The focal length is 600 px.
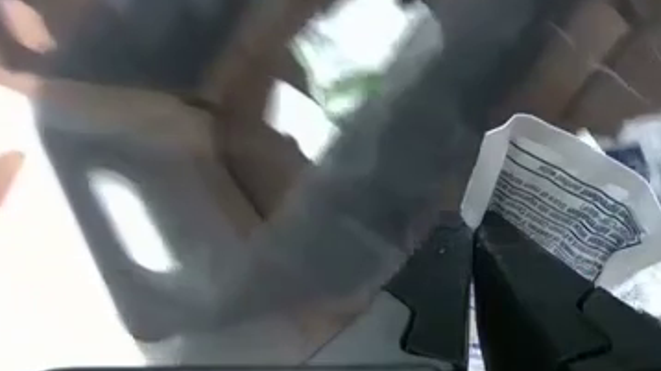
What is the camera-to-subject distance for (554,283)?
0.073m

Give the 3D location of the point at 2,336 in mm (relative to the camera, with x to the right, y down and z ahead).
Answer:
(-165, 76, 342)

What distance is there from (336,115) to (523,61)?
8.0 centimetres

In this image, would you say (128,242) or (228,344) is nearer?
(228,344)

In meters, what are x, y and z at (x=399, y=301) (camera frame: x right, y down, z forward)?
(0.008, 0.014, 0.071)

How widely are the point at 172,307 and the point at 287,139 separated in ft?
0.307

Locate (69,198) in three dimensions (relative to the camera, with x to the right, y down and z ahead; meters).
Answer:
(-0.093, 0.004, 0.235)

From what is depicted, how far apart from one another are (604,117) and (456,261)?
0.130m

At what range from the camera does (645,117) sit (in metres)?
0.175

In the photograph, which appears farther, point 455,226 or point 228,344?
point 228,344

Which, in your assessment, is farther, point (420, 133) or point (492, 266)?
point (420, 133)

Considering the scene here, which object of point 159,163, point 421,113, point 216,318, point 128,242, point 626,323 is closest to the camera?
point 626,323

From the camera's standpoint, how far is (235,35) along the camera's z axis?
0.309m

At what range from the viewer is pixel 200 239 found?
0.838ft

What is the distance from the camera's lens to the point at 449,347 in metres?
0.061

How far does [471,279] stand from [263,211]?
204 millimetres

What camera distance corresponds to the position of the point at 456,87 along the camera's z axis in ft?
0.694

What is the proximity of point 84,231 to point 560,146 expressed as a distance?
0.599ft

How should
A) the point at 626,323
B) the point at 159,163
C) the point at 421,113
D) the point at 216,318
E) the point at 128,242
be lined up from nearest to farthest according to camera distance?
the point at 626,323
the point at 216,318
the point at 421,113
the point at 128,242
the point at 159,163

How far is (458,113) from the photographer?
216 millimetres

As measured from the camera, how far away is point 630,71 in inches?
7.10

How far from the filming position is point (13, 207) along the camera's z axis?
336mm

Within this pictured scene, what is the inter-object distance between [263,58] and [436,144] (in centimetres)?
11.4
